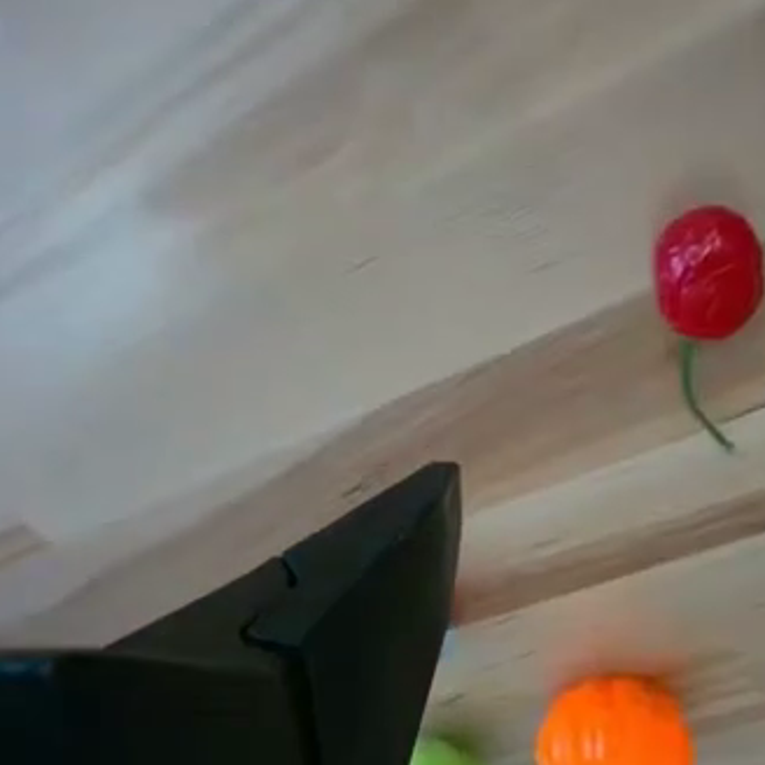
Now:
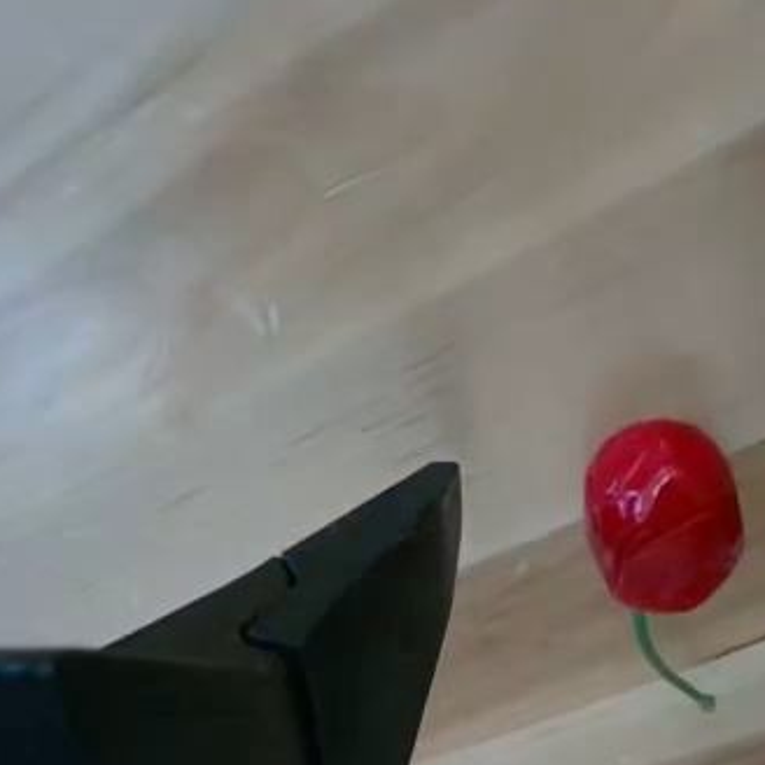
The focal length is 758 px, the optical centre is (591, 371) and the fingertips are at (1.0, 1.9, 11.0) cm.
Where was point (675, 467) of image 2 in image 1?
[717, 240]
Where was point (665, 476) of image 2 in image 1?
[714, 239]
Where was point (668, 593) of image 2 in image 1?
[714, 322]
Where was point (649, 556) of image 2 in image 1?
[695, 290]
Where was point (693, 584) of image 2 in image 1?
[733, 315]
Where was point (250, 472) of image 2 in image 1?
[410, 243]
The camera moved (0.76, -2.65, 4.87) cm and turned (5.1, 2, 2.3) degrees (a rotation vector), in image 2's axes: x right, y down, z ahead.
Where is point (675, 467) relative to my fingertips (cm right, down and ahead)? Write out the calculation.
In image 1: (717, 240)
Lens distortion: small
Corrected for the turn = (717, 240) rotated by (-5.1, -2, -2.3) degrees = (685, 305)
Parallax in y = 305 - 467 = -162 px
Pixels from centre = 305 - 371 = -66 px
Depth = (focal length * move down - pixels from centre * move ahead) / parallax = (758 * (-2.65) - (-66) * 4.87) / (-162) = (-2008.7 - (-321.42)) / (-162) = -1687.28 / (-162) = 10.4 cm
Right of the camera = (x - centre x) * depth / focal length = (675 - 591) * 10.4 / 758 = 1.2 cm
Down from the camera = (y - centre y) * depth / focal length = (467 - 371) * 10.4 / 758 = 1.3 cm
Offset = (right, down, depth) - fingertips = (1.2, 1.3, 10.4) - (1.0, 1.9, 11.0) = (0.2, -0.6, -0.6) cm
Between the fingers? yes
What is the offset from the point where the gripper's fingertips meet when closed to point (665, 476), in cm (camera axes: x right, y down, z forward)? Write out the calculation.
In image 1: (714, 239)
Lens distortion: small
Corrected for the turn = (714, 239) rotated by (-5.1, -2, -2.3) degrees = (682, 304)
Parallax in y = 304 - 476 = -172 px
Pixels from centre = 304 - 371 = -67 px
Depth = (focal length * move down - pixels from centre * move ahead) / parallax = (758 * (-2.65) - (-67) * 4.87) / (-172) = (-2008.7 - (-326.29)) / (-172) = -1682.41 / (-172) = 9.8 cm
Right of the camera = (x - centre x) * depth / focal length = (665 - 591) * 9.8 / 758 = 1.0 cm
Down from the camera = (y - centre y) * depth / focal length = (476 - 371) * 9.8 / 758 = 1.4 cm
Offset = (right, down, depth) - fingertips = (1.0, 1.4, 9.8) - (1.0, 1.9, 11.0) = (0.0, -0.5, -1.2) cm
Between the fingers? yes
